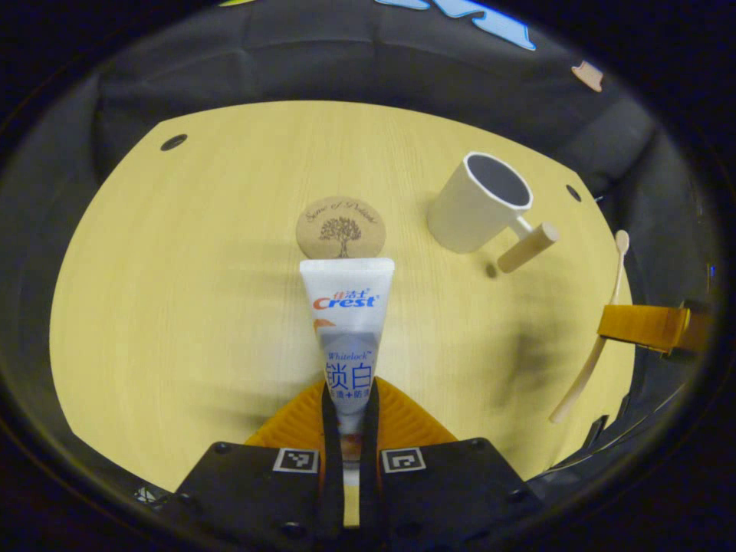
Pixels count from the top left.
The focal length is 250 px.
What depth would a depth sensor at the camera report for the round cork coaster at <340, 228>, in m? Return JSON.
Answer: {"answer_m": 0.269}
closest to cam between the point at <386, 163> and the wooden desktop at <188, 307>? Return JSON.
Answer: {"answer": "wooden desktop at <188, 307>"}
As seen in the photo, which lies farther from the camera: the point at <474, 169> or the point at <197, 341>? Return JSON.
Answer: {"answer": "point at <474, 169>"}
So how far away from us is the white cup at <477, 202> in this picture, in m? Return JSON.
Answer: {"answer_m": 0.201}
